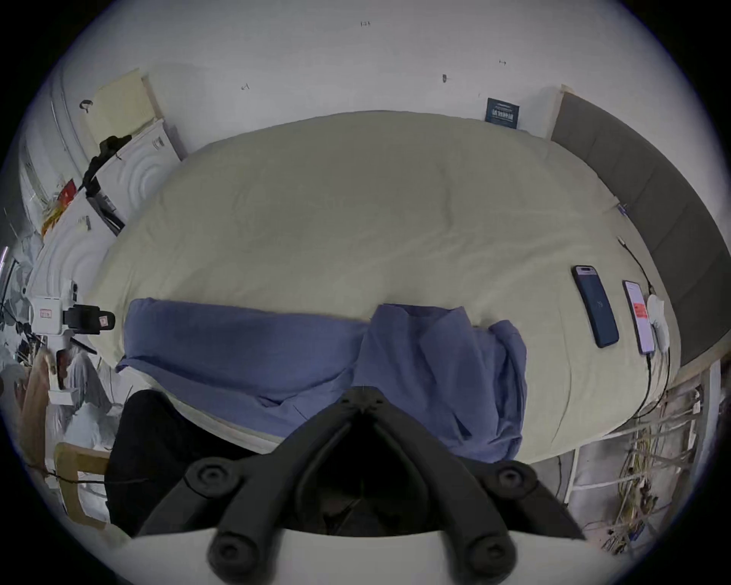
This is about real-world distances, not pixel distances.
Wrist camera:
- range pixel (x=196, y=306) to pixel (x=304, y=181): 32.9 cm
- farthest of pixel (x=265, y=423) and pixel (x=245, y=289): pixel (x=245, y=289)
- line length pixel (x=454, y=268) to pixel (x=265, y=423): 30.9 cm
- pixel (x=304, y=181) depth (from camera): 41.8 cm
